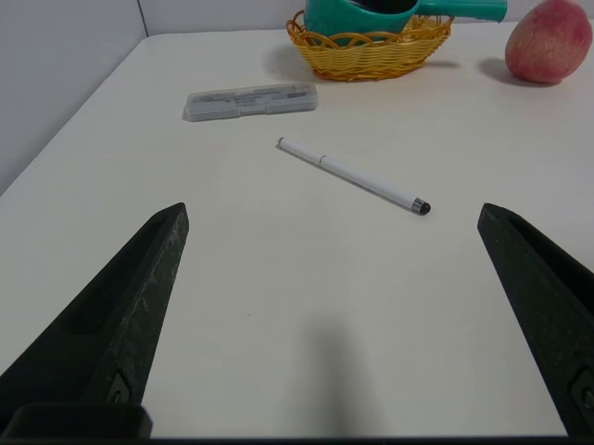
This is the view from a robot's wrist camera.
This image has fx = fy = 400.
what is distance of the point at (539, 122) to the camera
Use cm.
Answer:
35.8 cm
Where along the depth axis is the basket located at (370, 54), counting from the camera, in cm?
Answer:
40.4 cm
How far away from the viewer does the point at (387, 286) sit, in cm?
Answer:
22.9 cm
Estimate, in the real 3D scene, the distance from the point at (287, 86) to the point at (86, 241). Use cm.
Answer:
23.8 cm
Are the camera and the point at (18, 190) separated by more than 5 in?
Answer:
yes
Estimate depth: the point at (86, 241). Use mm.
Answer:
269 mm
